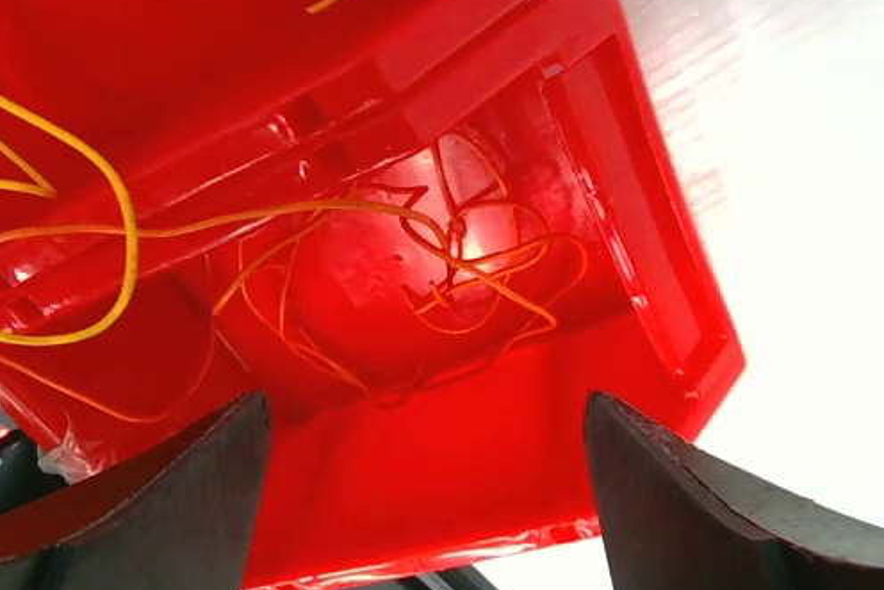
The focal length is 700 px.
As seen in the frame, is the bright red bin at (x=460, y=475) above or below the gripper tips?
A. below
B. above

A

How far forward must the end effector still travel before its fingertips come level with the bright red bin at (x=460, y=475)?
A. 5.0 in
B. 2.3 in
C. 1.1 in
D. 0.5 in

D

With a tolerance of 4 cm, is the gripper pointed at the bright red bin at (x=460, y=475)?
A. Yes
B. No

B

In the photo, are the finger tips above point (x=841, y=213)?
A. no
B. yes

A

